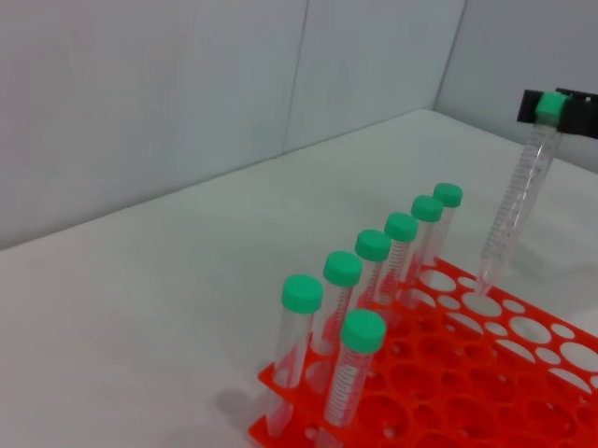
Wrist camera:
Prompt: How far does the grey wall at <187, 93> lie from the point of view of this shot (cm)? Roughly is fine.
Response: 55 centimetres.

Prompt: Tell me how much more distant pixel <582, 365> is than the rack at <290, 425>. I need it in cm. Roughly is fine.
Response: 11 centimetres.

Prompt: Say which is nearer to the lens: pixel <326, 334> or pixel <438, 82>.
Response: Pixel <326, 334>.

